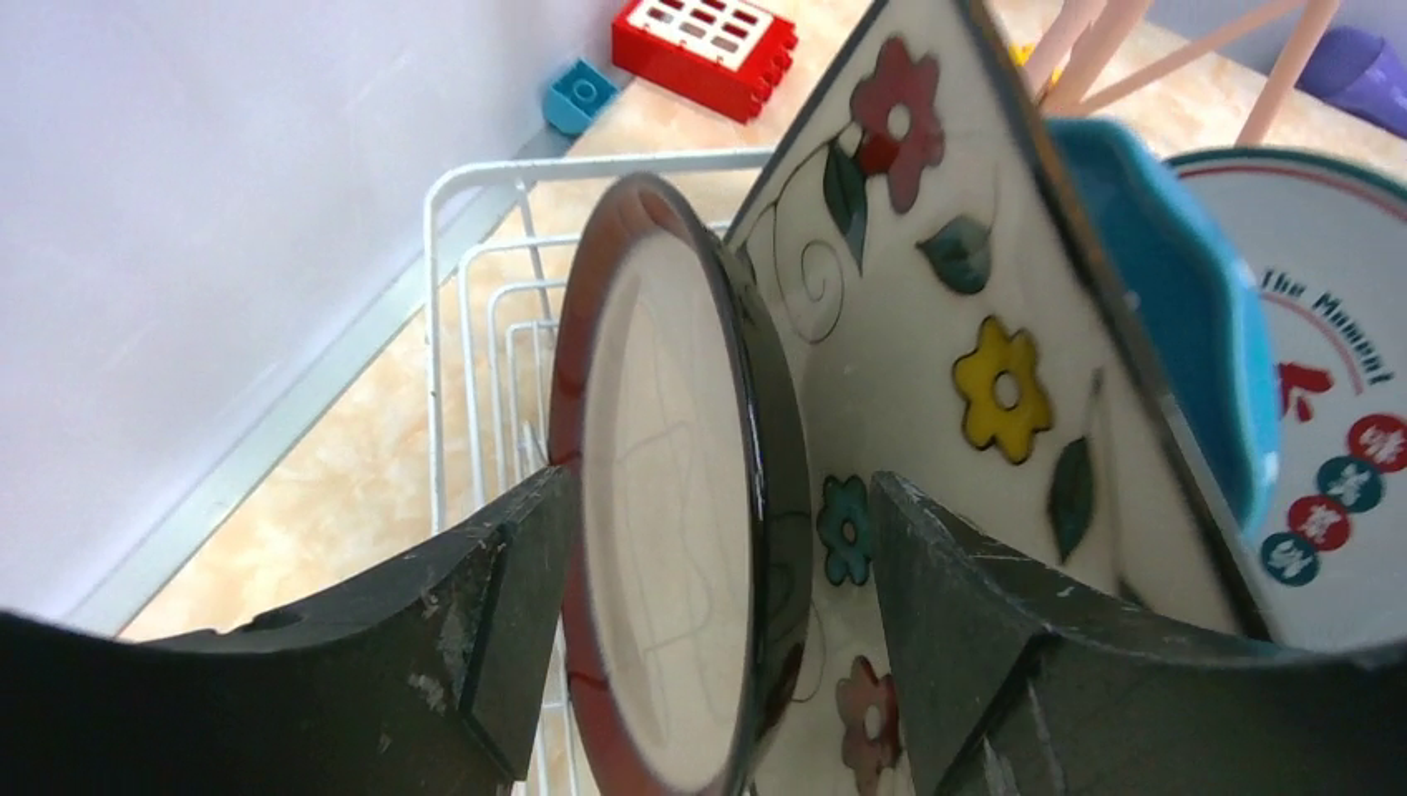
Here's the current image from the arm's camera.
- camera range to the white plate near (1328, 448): 234 millimeters
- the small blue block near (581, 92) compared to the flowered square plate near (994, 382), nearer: the flowered square plate
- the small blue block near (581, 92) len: 46 millimeters
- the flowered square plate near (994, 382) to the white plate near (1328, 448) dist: 154 millimeters
